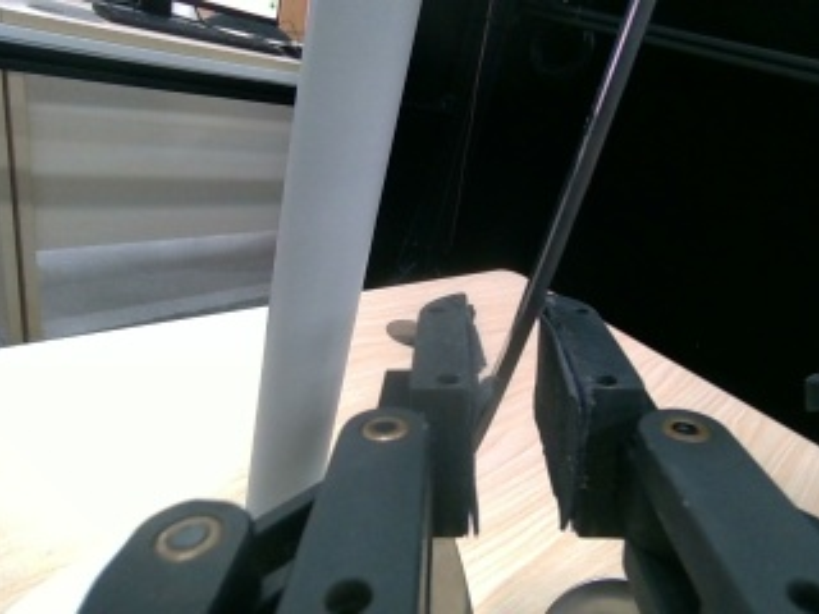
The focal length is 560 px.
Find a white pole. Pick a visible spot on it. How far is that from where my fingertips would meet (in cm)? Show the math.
Where the fingertips would meet: at (501, 339), depth ≈ 11.2 cm
White pole: at (357, 44), depth ≈ 9.3 cm
Forward = object depth − fingertip depth = 9.3 − 11.2 = -1.9 cm
Right of the fingertips ≈ -2.6 cm
Down from the fingertips ≈ -5.1 cm
Straight-line distance = √(forward² + right² + down²) = √((-1.9)² + (-2.6)² + (-5.1)²) = 6.0 cm
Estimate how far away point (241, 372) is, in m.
0.39
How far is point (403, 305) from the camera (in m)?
0.55
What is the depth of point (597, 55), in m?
1.27
